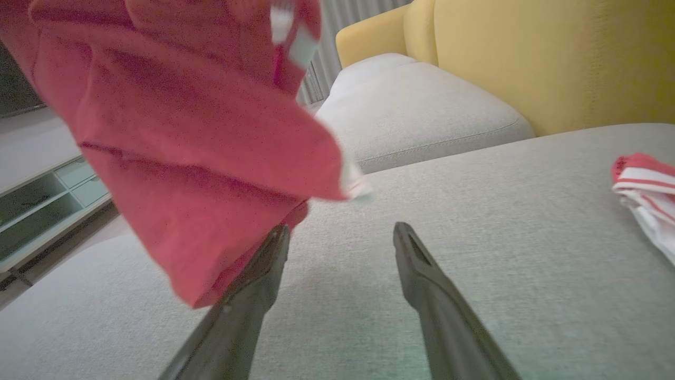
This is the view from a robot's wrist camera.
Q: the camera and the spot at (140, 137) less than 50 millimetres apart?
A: no
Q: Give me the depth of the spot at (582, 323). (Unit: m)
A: ~0.14 metres
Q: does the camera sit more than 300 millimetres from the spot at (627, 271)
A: no
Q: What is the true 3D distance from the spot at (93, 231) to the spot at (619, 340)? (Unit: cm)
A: ~249 centimetres
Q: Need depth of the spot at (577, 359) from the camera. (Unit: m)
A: ~0.12 metres
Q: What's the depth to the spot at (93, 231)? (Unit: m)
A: ~1.77 metres
